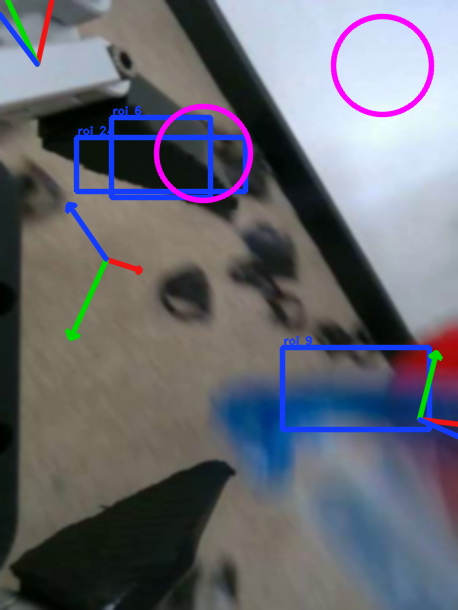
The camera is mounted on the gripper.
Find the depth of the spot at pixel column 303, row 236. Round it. About 47 cm.
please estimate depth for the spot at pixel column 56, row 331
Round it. Roughly 29 cm.
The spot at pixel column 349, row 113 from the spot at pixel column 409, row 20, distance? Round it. They're about 9 cm apart.
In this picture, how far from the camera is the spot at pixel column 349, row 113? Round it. It's roughly 38 cm from the lens.
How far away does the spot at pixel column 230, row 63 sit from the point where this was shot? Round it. Close to 41 cm.
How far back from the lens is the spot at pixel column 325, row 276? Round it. Its depth is about 48 cm.
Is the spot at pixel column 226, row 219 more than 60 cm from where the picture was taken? nope
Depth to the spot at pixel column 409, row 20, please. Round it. I'd say 31 cm.
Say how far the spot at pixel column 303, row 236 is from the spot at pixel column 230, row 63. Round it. 24 cm
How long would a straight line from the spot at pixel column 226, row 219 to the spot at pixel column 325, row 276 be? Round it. It's about 15 cm.
